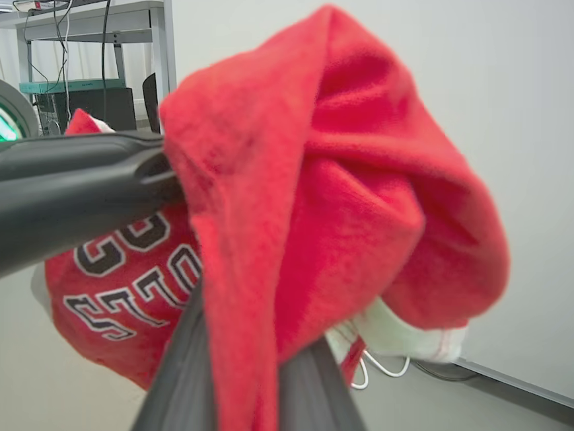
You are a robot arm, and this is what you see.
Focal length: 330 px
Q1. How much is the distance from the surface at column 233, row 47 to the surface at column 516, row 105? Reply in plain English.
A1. 0.520 m

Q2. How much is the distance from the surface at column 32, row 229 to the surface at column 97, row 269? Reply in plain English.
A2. 0.033 m

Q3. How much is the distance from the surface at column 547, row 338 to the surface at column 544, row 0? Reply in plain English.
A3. 0.538 m

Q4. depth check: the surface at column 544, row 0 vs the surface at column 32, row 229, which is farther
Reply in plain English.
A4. The surface at column 544, row 0 is deeper.

